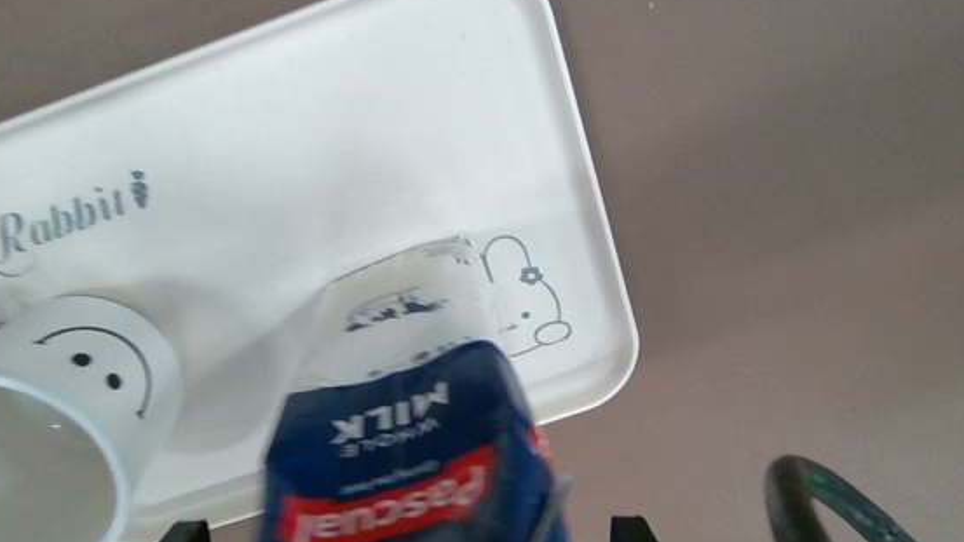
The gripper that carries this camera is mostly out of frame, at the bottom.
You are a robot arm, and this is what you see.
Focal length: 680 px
the tray near column 330, row 124 lateral offset relative to the gripper	1.6 in to the left
measured fingertip distance to the milk near column 400, row 509	0.8 in
lateral correction for the cup near column 16, row 455	left
the cup near column 16, row 455 forward separation from the gripper tips along the tool axis	4.7 in
the tray near column 330, row 124 forward distance from tips along the tool axis	5.5 in
